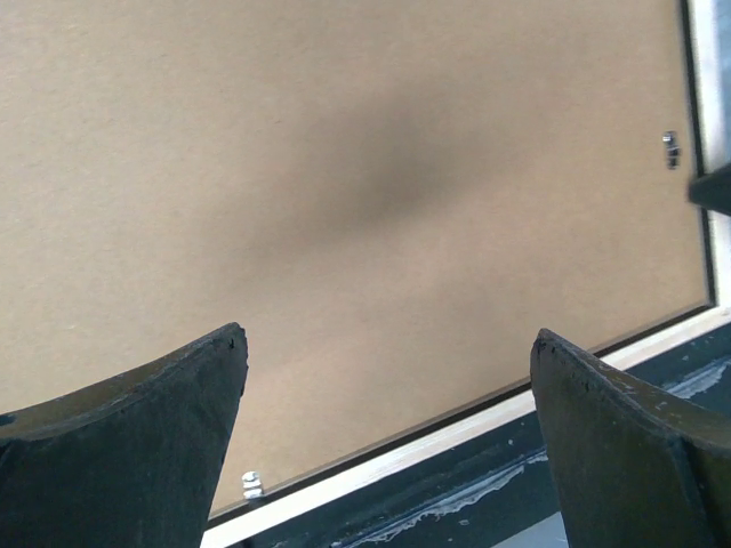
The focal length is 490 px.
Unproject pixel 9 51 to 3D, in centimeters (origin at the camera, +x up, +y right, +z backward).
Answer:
(9.3, -14.8, -21.9)

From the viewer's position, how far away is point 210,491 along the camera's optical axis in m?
0.125

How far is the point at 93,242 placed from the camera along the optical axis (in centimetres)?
24.3

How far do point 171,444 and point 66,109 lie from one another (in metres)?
0.187

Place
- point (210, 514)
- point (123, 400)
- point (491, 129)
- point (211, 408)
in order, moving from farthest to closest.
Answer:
point (210, 514) > point (491, 129) > point (211, 408) > point (123, 400)

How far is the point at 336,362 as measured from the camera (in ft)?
0.922

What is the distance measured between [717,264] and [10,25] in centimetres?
39.6

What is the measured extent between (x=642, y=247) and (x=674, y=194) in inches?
1.51

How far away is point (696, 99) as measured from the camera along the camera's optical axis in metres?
0.278

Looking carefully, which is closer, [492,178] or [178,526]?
[178,526]

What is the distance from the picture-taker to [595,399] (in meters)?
0.093

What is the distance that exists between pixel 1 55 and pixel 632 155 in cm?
31.5

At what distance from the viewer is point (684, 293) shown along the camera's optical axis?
0.987ft

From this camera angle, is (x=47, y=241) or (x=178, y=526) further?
(x=47, y=241)

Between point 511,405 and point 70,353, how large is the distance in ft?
0.776

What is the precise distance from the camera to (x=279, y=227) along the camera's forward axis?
0.844 ft

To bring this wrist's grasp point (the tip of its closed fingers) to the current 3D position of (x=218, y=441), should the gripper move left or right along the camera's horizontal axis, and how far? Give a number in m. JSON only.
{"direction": "left", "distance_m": 0.044}

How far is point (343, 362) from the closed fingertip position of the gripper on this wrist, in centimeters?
13.8

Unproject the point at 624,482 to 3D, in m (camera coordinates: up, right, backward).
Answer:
(-0.036, 0.045, -0.081)

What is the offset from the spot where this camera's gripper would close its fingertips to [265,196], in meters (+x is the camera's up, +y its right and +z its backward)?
(0.057, -0.057, -0.103)

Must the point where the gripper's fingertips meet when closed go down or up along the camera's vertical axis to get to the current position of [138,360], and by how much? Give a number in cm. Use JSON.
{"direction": "down", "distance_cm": 2.5}

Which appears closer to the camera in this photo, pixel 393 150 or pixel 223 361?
pixel 223 361

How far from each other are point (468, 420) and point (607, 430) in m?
0.213

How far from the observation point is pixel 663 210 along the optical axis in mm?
287

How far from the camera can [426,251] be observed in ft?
0.903

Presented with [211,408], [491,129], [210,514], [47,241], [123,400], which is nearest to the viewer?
[123,400]

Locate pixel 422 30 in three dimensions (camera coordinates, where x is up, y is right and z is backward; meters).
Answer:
(0.123, 0.029, -0.247)
